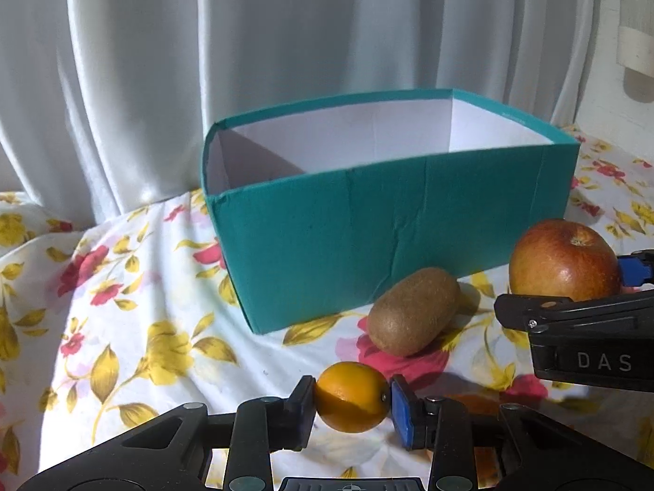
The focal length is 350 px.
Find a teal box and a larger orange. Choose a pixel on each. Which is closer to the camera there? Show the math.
Teal box: at (329, 199), depth ≈ 18.6 cm
Larger orange: at (353, 400), depth ≈ 12.5 cm
Compare the depths: 12.5 < 18.6
Closer to the camera: larger orange
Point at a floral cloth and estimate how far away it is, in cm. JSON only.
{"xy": [108, 326], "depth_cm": 25.4}
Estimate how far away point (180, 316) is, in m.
0.253
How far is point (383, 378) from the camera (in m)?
0.134
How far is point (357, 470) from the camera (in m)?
0.166
